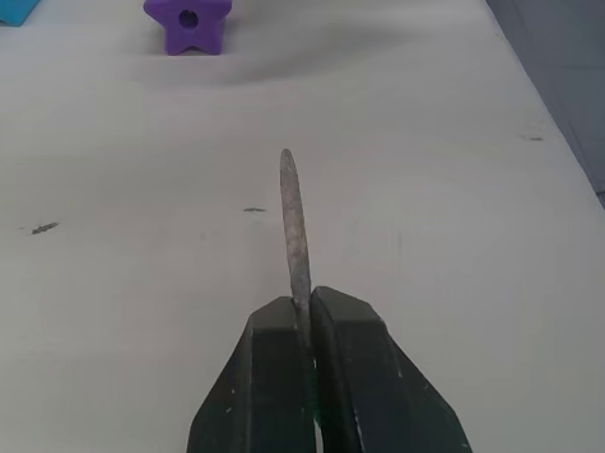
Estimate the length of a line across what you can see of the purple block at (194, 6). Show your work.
Actual size ≈ 3.3 cm
Edges: (144, 6), (231, 6)
Size in pixels = 231 - 144 = 87 px
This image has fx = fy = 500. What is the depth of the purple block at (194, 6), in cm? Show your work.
Depth = focal length · actual size / size in pixels = 500 · 3.3 / 87 = 19.0 cm
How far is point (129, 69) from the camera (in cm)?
19.7
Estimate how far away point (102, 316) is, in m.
0.129
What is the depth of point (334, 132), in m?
0.169
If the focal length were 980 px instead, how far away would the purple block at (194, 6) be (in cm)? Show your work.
Depth = focal length · actual size / size in pixels = 980 · 3.3 / 87 = 37.2 cm
